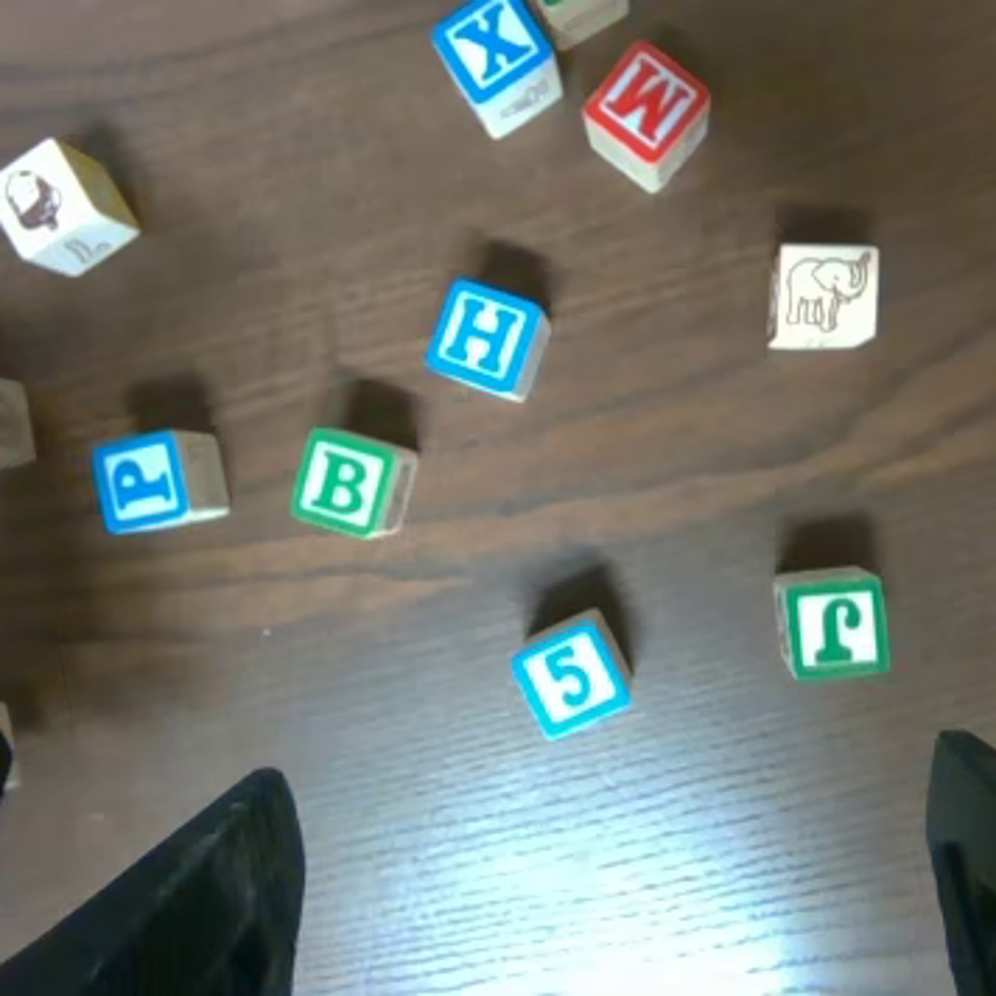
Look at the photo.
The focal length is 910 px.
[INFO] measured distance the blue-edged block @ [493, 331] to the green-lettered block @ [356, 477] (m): 0.065
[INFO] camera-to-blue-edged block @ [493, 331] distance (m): 0.291
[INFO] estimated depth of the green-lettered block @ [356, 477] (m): 0.295
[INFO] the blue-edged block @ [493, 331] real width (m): 0.034
